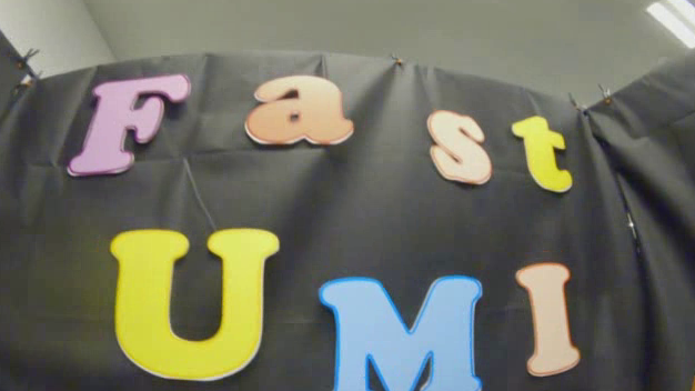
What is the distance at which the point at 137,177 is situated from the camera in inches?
27.98

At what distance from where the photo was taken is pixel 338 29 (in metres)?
2.092

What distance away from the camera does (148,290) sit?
584 millimetres

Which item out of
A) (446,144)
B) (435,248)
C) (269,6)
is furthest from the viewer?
(269,6)

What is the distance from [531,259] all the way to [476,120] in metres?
0.494

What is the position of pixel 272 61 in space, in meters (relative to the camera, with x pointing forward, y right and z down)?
(0.985, -0.208, -0.467)

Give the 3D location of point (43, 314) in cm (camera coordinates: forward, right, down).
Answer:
(48.2, -61.4, 23.4)

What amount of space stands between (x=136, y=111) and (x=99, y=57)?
1.851 m

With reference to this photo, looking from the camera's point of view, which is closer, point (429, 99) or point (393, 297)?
point (393, 297)

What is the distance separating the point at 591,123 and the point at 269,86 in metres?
1.164

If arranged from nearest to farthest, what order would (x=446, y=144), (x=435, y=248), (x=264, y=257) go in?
(x=264, y=257) → (x=435, y=248) → (x=446, y=144)

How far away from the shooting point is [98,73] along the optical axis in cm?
84.0

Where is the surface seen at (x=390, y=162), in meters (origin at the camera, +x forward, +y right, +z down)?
(0.868, 0.105, -0.094)

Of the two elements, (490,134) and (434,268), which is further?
(490,134)

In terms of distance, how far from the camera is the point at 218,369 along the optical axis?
1.767ft

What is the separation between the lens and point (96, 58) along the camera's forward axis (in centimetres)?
185.2

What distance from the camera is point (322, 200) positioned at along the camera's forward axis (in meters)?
0.783

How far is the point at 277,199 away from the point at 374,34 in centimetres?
185.6

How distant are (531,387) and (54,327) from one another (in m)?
1.077

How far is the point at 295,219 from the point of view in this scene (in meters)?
0.747

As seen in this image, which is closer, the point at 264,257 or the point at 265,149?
the point at 264,257

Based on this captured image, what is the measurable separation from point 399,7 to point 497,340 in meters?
2.095

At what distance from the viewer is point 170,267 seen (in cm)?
62.3
